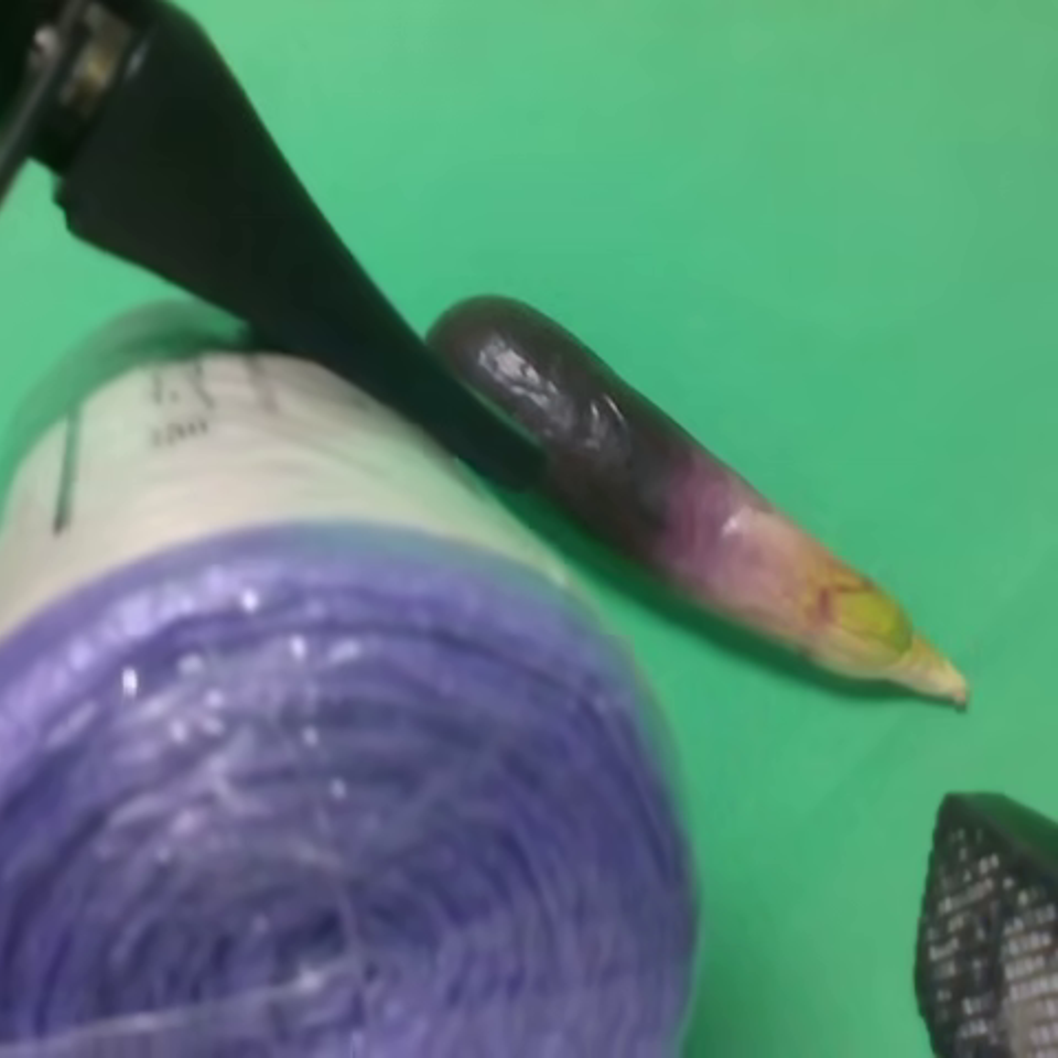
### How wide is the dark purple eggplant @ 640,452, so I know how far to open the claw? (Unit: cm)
3.4cm

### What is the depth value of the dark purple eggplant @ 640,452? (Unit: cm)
35.7cm

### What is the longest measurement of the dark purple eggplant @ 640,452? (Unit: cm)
15.9cm

